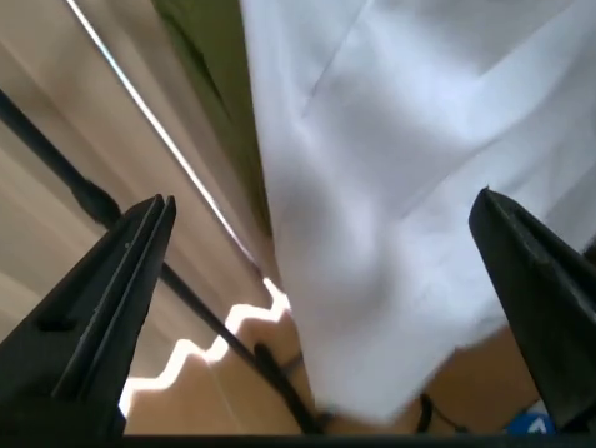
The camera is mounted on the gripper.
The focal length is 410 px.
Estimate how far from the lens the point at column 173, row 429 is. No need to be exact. Approx. 112 centimeters
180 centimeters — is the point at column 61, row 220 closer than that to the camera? Yes
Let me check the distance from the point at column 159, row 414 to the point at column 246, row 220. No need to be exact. Approx. 66 centimeters
